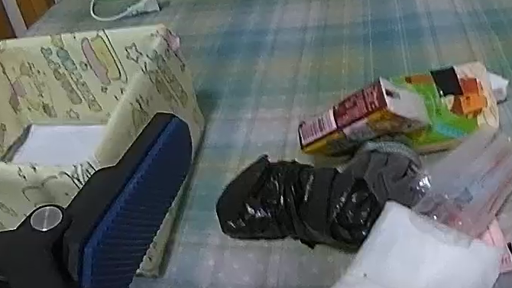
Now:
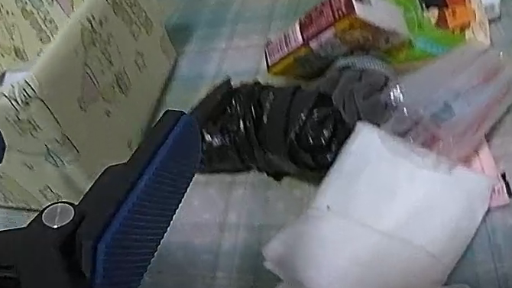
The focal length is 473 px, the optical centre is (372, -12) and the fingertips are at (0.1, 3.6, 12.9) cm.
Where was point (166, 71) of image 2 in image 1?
[197, 139]
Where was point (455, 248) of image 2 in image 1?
out of view
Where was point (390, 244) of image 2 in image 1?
out of view
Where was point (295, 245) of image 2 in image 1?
out of view
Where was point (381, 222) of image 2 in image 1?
[410, 287]
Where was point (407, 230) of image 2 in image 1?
out of view
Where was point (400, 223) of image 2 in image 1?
out of view
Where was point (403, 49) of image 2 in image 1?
[422, 132]
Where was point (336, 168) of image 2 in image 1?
[370, 241]
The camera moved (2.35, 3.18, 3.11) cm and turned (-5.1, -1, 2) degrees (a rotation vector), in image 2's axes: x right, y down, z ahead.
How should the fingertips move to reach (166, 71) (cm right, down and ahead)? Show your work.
Match in image 1: (197, 139)
Lens distortion: significant, but it mostly cancels in the depth
With the camera's turn undone = (197, 139) rotated by (5.1, 1, -2) degrees = (215, 99)
Parallax in x = 215 - 166 = 49 px
Pixels from centre = 215 - 372 = -157 px
Depth = (focal length * move right - pixels from centre * move ahead) / parallax = (473 * 2.35 - (-157) * 3.11) / 49 = (1111.55 - (-488.27)) / 49 = 1599.82 / 49 = 32.6 cm
Right of the camera: about -15.5 cm
Down from the camera: about 6.3 cm
From the fingertips = (right, down, depth) - fingertips = (-15.5, 6.3, 32.6) - (0.1, 3.6, 12.9) = (-15.6, 2.7, 19.7) cm
Would the fingertips close on that exact spot? no
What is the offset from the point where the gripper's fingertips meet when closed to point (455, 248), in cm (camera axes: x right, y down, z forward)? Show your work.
Match in image 1: out of view, so can't triangulate
Depth by eye: about 16.8 cm
Right of the camera: about 3.3 cm
Down from the camera: about 10.5 cm
From the fingertips = (right, down, depth) - fingertips = (3.3, 10.5, 16.8) - (0.1, 3.6, 12.9) = (3.2, 6.9, 3.9) cm
Would the fingertips close on that exact spot? no
